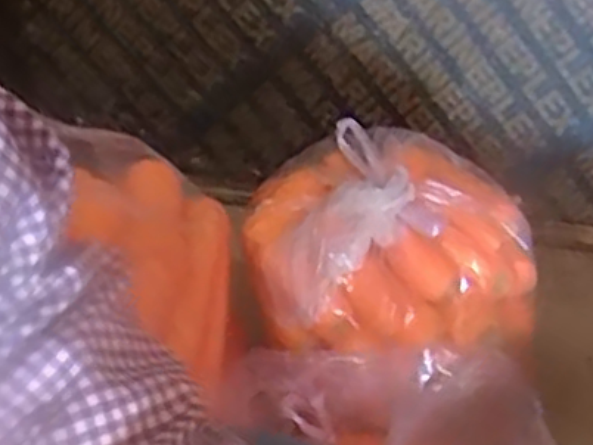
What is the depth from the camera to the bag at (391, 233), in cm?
75.4
